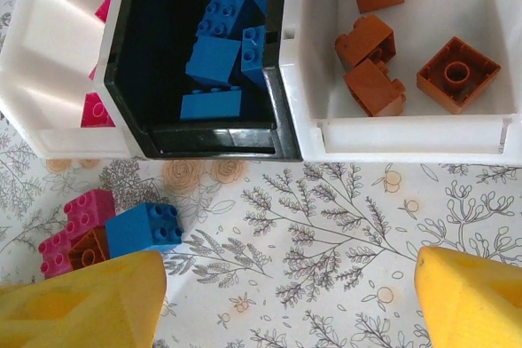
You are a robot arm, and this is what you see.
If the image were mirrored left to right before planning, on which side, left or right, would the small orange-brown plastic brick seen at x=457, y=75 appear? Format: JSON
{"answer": "left"}

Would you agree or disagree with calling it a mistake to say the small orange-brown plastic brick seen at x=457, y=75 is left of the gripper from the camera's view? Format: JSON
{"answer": "agree"}

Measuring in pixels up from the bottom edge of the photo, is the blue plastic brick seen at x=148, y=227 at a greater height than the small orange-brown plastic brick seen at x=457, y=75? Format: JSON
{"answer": "no"}

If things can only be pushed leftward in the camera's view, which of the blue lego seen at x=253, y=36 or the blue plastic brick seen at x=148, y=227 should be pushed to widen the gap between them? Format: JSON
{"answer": "the blue plastic brick"}

